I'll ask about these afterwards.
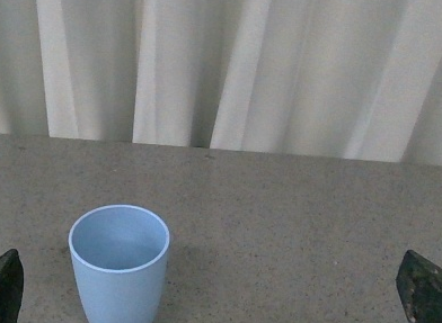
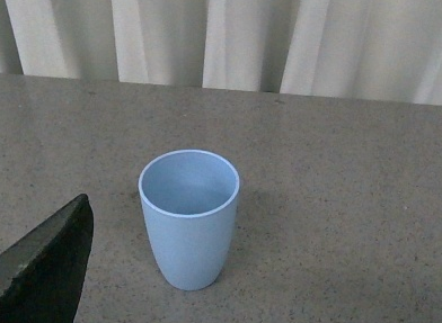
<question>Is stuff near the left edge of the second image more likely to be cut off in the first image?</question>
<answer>yes</answer>
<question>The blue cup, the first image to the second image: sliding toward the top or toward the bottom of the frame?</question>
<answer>toward the top</answer>
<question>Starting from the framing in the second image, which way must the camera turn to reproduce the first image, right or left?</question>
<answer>right</answer>
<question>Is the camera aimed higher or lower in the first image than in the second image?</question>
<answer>higher</answer>
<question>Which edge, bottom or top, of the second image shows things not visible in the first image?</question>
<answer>bottom</answer>
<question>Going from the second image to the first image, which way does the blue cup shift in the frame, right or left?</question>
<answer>left</answer>
